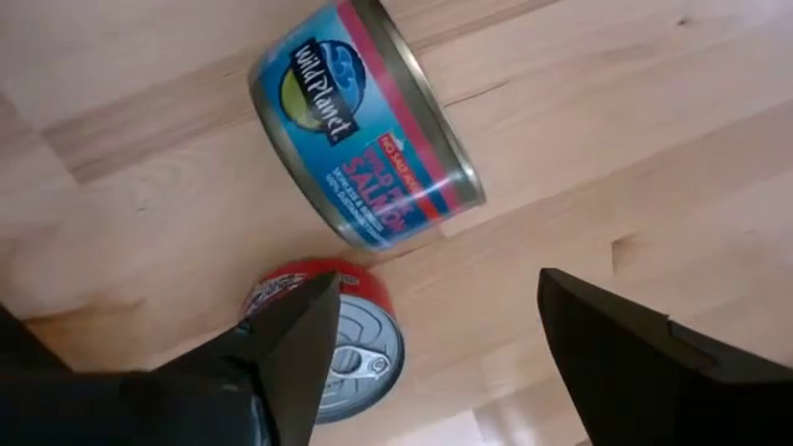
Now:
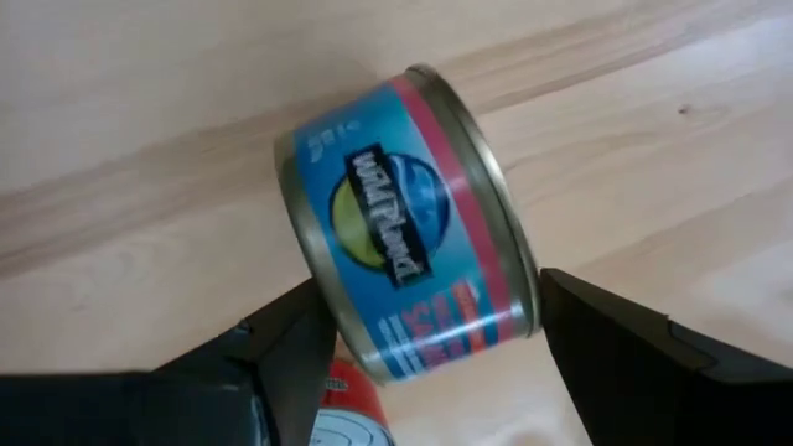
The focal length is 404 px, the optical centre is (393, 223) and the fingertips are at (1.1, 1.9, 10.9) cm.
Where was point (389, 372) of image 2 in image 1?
[364, 240]
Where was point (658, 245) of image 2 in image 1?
[661, 166]
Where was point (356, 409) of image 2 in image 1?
[364, 296]
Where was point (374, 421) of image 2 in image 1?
[381, 308]
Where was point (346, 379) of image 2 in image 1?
[358, 277]
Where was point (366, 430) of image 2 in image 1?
[374, 318]
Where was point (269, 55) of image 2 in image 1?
out of view
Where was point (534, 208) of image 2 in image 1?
[529, 125]
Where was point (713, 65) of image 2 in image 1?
out of view
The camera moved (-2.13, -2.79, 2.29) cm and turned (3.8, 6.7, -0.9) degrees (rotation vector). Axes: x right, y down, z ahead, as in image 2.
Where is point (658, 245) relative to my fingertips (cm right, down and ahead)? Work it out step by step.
In image 1: (661, 166)
Lens distortion: small
With the camera's turn undone = (661, 166) rotated by (-3.8, -6.7, 0.9) degrees = (597, 200)
Shift in x = 597 - 658 = -61 px
Pixels from centre = 597 - 393 = 204 px
Depth = (focal length * move right - pixels from centre * move ahead) / shift = (404 * (-2.13) - 204 * 2.29) / (-61) = (-860.52 - 467.16) / (-61) = -1327.68 / (-61) = 21.8 cm
Right of the camera: about 14.5 cm
Down from the camera: about 1.2 cm
Offset = (right, down, depth) - fingertips = (14.5, 1.2, 21.8) - (1.1, 1.9, 10.9) = (13.4, -0.7, 10.9) cm
Between the fingers? no
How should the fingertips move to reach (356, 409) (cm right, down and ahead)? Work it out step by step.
In image 1: (364, 296)
Lens distortion: small
With the camera's turn undone = (364, 296) rotated by (-3.8, -6.7, 0.9) degrees = (314, 325)
Shift in y = 325 - 409 = -84 px
Pixels from centre = 325 - 223 = 102 px
Depth = (focal length * move down - pixels from centre * move ahead) / shift = (404 * (-2.79) - 102 * 2.29) / (-84) = (-1127.16 - 233.58) / (-84) = -1360.74 / (-84) = 16.2 cm
Right of the camera = (x - centre x) * depth / focal length = (356 - 393) * 16.2 / 404 = -1.5 cm
Down from the camera = (y - centre y) * depth / focal length = (409 - 223) * 16.2 / 404 = 7.5 cm
Offset = (right, down, depth) - fingertips = (-1.5, 7.5, 16.2) - (1.1, 1.9, 10.9) = (-2.6, 5.6, 5.3) cm
Between the fingers? no
